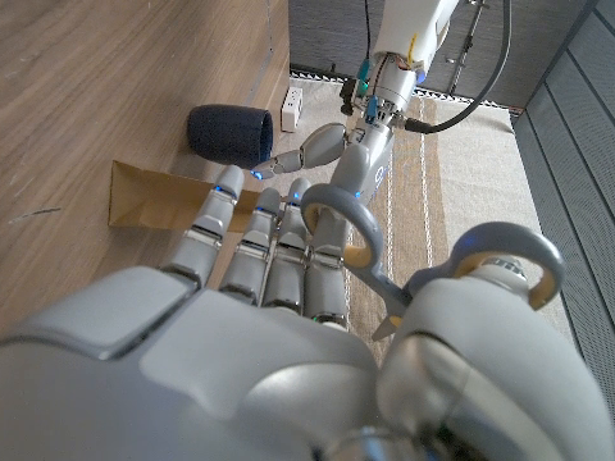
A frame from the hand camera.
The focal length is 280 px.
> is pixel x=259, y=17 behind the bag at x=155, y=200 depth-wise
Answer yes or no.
yes
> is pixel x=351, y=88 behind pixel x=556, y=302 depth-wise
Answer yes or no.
no
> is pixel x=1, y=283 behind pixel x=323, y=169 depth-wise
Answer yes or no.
no
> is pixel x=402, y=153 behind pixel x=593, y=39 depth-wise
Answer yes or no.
no
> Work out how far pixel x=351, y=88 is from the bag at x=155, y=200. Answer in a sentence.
The bag at x=155, y=200 lies at a distance from pixel x=351, y=88 of about 27.5 cm.
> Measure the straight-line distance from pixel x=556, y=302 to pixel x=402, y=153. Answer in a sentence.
The vector from pixel x=556, y=302 to pixel x=402, y=153 has a length of 57.6 cm.
